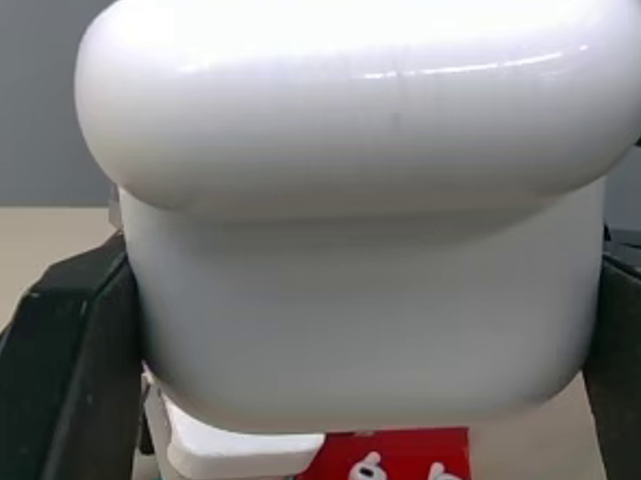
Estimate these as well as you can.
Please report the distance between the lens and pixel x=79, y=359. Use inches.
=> 2.9
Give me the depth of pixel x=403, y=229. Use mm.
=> 83
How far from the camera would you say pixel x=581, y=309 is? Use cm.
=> 9.1
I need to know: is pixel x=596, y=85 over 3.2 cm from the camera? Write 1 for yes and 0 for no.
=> 1
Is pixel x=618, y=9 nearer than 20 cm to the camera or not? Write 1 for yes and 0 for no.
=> 1
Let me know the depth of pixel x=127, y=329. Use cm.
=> 9.0
